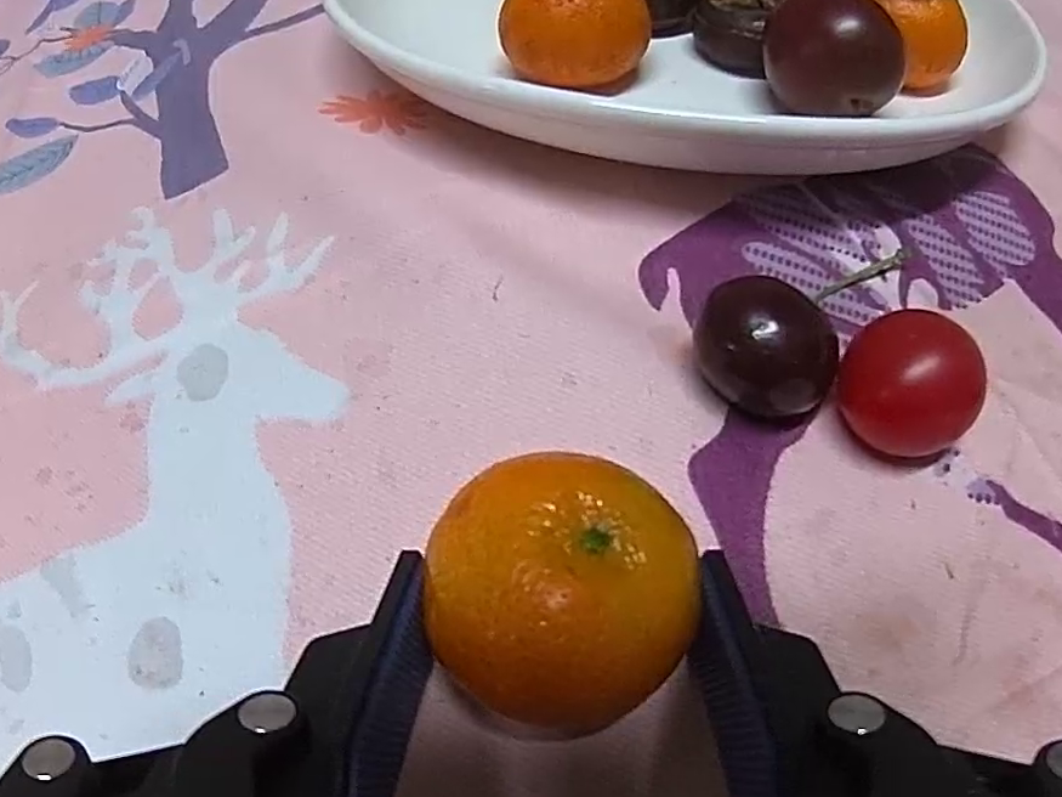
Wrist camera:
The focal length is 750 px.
Operator: Does a push to the left in the image carry the dark cherry at column 765, row 346 away from or toward the orange mandarin at column 564, row 563?
Robot: toward
Operator: Of the two ends of the x-interval covering the orange mandarin at column 564, row 563 and the red cherry tomato at column 913, row 383, which, left or right, is set by the red cherry tomato at column 913, row 383?
Robot: right
Operator: If this photo were mirrored left to right, would the red cherry tomato at column 913, row 383 end up on the left half?
Robot: yes
Operator: Splitting the photo down the middle, which half would be safe to throw away if the dark cherry at column 765, row 346 is needed, right or left?
Robot: left
